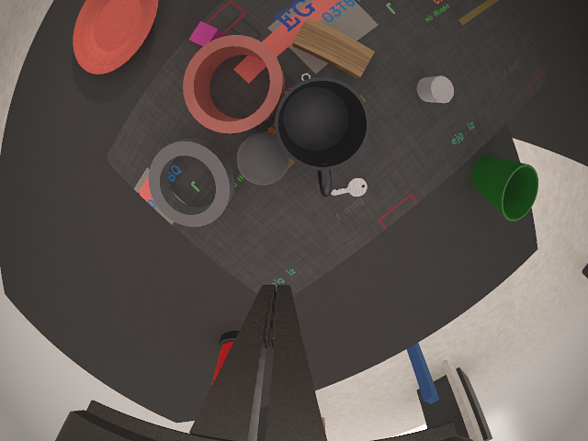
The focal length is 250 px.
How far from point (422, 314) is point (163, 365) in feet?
2.084

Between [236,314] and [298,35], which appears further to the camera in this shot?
[236,314]

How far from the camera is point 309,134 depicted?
27.1 centimetres

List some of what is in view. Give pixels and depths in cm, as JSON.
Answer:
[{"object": "cylinder", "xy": [435, 89], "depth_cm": 21.1}, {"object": "key", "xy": [353, 187], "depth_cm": 30.0}, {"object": "cube", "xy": [205, 34], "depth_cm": 20.1}, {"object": "block", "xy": [333, 47], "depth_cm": 21.4}, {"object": "mug", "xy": [322, 126], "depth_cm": 26.7}, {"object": "ball", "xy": [262, 159], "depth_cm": 23.3}]

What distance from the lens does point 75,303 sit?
1.441ft

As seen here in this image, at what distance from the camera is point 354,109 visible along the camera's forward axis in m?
0.223

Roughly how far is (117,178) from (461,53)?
0.501m

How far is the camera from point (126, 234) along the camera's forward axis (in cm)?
34.1

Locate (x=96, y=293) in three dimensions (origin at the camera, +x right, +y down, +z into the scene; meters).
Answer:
(-0.434, 0.160, 0.412)

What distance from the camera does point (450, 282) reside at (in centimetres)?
37.8

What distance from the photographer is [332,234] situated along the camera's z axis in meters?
0.333

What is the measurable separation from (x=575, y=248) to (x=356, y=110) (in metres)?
2.619

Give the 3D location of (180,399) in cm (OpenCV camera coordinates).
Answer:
(-38.3, 60.3, 63.3)

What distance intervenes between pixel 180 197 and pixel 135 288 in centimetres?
22.9

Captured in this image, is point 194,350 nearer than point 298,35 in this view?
No

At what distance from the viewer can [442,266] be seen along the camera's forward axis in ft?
1.185

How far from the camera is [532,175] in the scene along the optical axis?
21.0 cm
